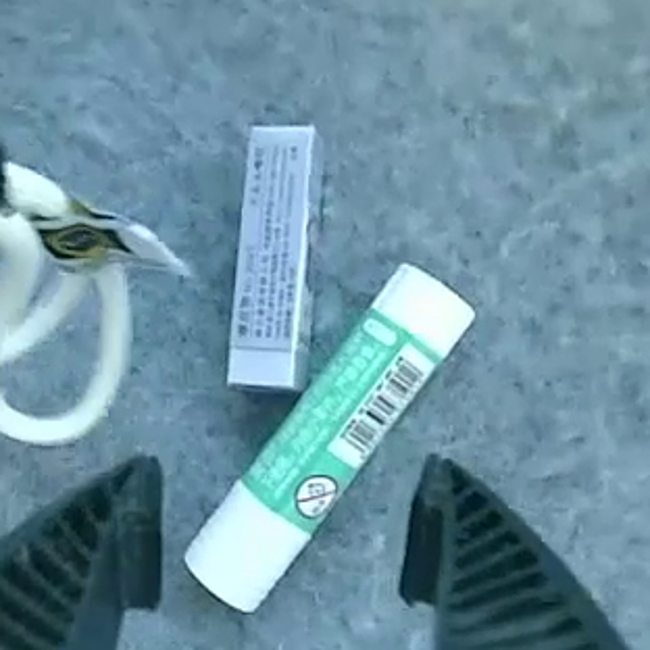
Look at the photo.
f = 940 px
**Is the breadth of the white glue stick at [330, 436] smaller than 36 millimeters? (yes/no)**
Yes

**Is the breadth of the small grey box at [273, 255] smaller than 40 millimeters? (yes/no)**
Yes

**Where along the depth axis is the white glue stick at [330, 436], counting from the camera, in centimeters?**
20.2 centimeters

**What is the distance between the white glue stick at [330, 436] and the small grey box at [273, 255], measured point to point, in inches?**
1.7 inches

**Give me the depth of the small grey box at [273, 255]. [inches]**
8.4 inches

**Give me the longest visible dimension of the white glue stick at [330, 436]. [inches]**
3.3 inches

